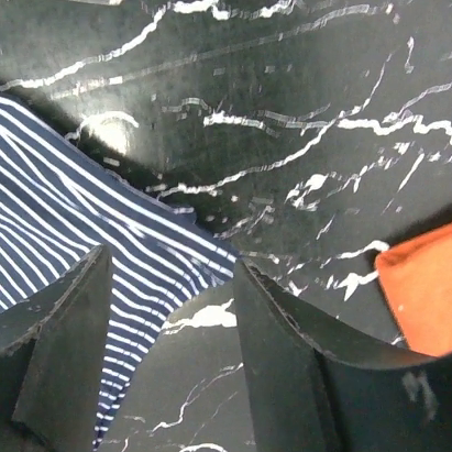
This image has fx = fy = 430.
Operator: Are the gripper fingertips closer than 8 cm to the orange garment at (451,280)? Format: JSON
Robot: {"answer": false}
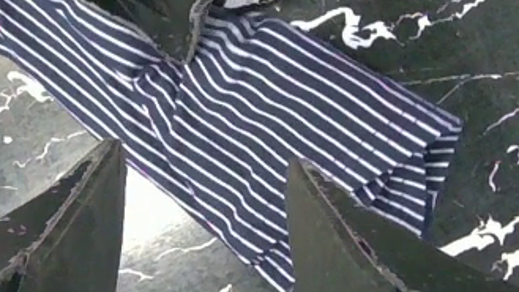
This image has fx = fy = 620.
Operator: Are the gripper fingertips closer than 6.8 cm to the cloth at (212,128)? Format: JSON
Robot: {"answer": false}
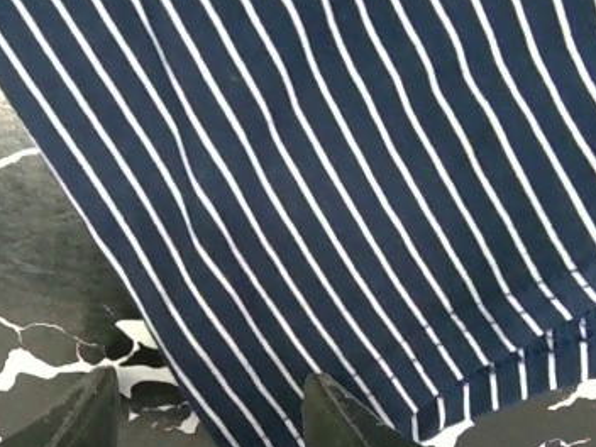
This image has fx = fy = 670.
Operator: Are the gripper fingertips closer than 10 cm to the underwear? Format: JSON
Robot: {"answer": true}
